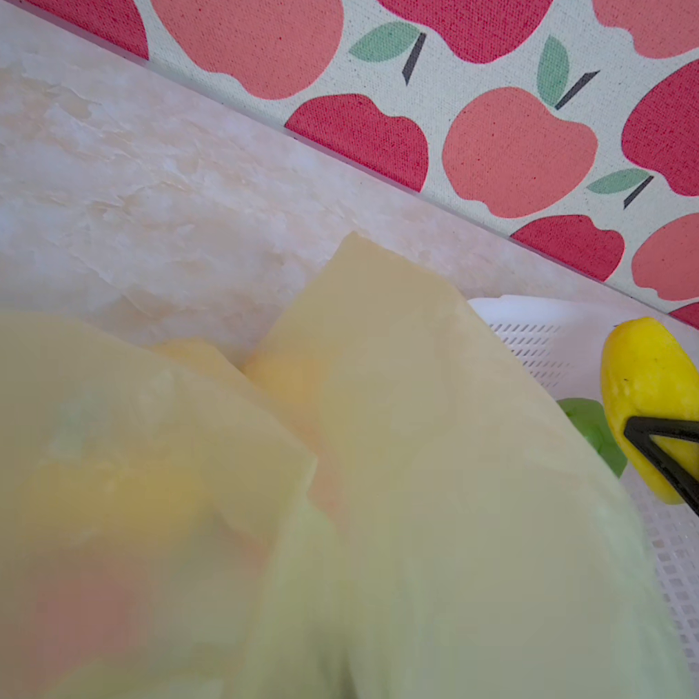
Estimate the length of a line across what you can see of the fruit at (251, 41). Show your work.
Physical span ≈ 16.5 cm
Edges: (176, 41), (340, 41)
Span in pixels = 340 − 176 = 164 px
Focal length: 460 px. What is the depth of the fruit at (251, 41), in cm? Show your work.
Distance from the camera = focal length × physical span ÷ span in pixels = 460 × 16.5 ÷ 164 = 46.3 cm
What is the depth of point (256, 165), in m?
0.458
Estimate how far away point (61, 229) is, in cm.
34.1
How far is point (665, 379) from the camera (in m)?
0.320
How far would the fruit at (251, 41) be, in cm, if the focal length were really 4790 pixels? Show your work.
Distance from the camera = focal length × physical span ÷ span in pixels = 4790 × 16.5 ÷ 164 = 481.9 cm
